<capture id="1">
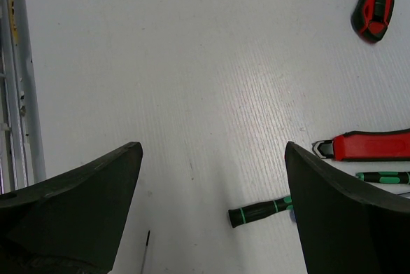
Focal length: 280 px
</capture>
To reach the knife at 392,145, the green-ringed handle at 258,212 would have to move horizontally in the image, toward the right.
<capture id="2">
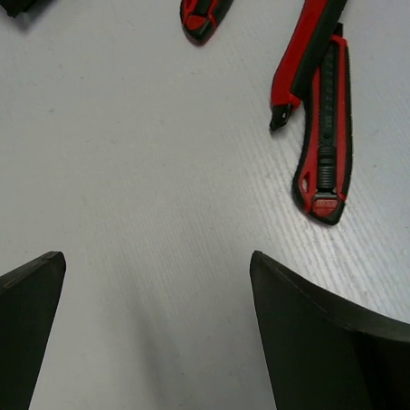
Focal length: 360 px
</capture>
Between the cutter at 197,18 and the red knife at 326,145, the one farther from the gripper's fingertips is the cutter.
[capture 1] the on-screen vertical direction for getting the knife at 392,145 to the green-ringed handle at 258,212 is down
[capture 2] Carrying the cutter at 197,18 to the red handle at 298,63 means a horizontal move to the right in the frame.
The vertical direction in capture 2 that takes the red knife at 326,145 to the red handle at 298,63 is up.
